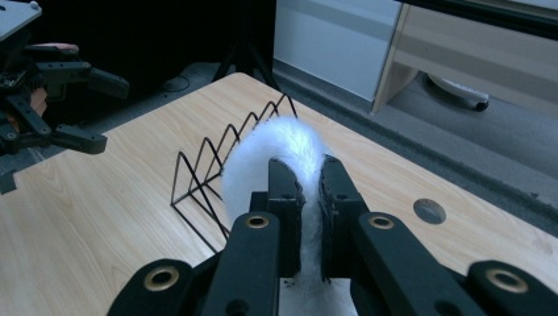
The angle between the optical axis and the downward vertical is 45°.
